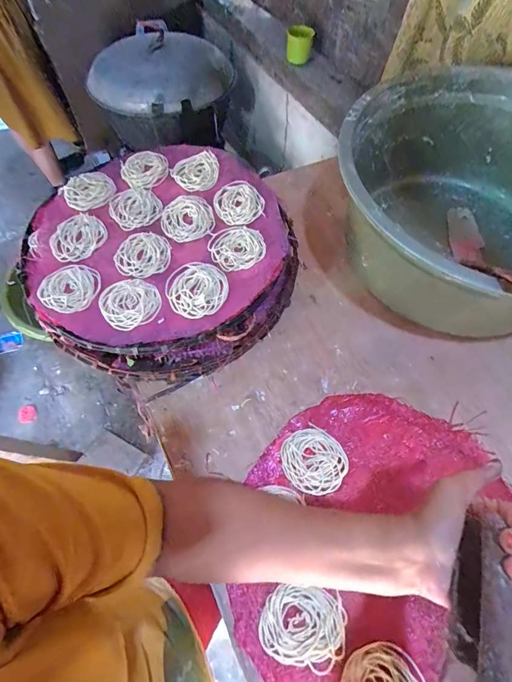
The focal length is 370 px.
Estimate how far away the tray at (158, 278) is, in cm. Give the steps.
Opposite edges: (18, 263), (299, 263)
Actual size ≈ 40.8 cm
Apparent size = 299 − 18 = 281 px
Distance = focal length × actual size ÷ apparent size = 370 × 40.8 ÷ 281 = 53.7 cm
